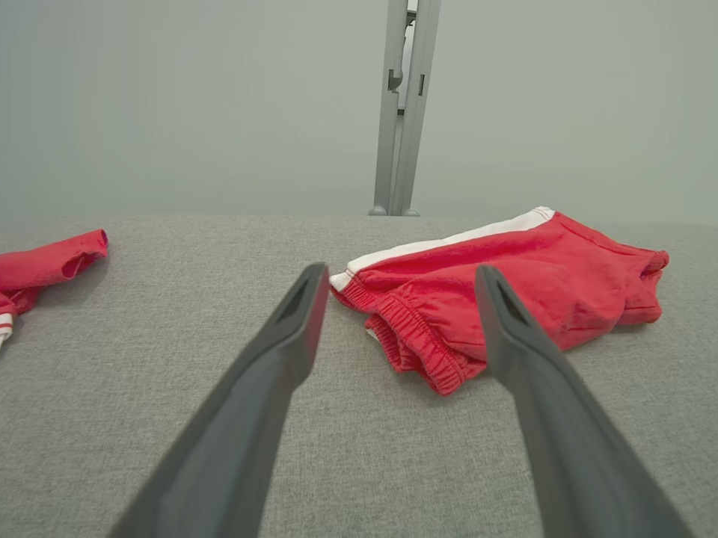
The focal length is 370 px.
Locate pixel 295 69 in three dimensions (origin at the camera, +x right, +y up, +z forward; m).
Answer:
(-0.107, 0.343, 0.618)

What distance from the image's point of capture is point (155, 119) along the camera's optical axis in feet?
2.099

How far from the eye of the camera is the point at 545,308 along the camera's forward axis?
23.4 cm

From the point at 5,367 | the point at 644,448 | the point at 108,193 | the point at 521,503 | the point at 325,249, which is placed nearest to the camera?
the point at 521,503

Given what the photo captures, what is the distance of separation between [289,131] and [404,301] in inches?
21.71

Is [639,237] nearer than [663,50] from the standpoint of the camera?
Yes

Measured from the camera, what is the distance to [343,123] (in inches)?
26.64

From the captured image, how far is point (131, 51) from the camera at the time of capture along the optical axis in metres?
0.580

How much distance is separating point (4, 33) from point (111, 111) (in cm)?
17.2

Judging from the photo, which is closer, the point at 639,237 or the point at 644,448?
the point at 644,448

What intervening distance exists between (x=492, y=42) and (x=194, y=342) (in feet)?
2.201

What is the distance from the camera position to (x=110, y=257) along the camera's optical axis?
0.336 metres

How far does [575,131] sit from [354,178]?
0.474 meters

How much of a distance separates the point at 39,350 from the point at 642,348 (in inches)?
16.71

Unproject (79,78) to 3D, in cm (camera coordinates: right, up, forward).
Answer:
(-44.8, 30.7, 59.3)

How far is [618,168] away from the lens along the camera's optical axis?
0.776 m

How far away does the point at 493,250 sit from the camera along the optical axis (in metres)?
0.330

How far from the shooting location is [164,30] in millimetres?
568

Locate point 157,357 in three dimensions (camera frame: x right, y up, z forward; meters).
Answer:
(-0.128, -0.056, 0.242)

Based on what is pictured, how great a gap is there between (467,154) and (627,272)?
502 millimetres

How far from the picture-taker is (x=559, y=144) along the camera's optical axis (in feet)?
2.393

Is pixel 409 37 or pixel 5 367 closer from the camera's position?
pixel 5 367

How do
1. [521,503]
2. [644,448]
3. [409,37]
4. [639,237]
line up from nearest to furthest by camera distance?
[521,503], [644,448], [639,237], [409,37]
